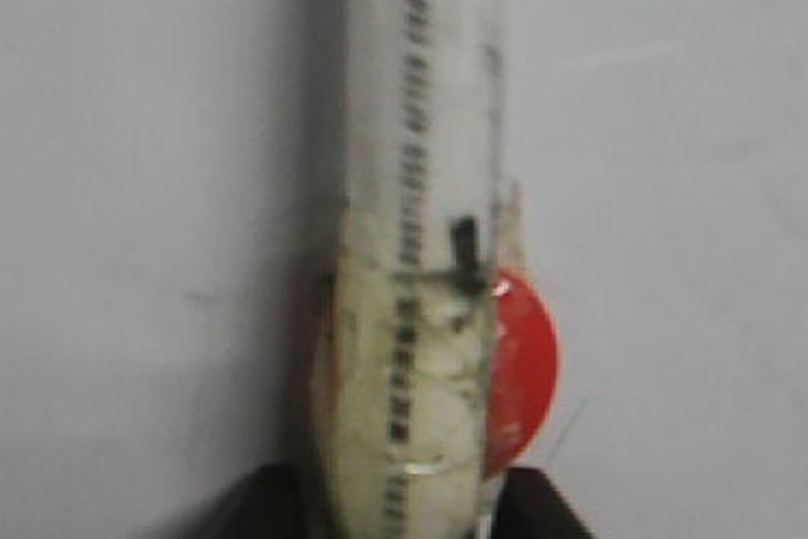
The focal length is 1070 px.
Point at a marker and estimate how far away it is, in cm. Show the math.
Location: (407, 385)
Edge pixels: (336, 278), (492, 285)
Size in the image = √((492 − 336)² + (285 − 278)²) = 156 px
Physical size ≈ 1.5 cm
Depth = focal length × physical size / size in the image = 1070 × 1.5 / 156 = 10.3 cm
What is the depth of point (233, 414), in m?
0.119
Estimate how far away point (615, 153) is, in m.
0.128
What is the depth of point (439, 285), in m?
0.096
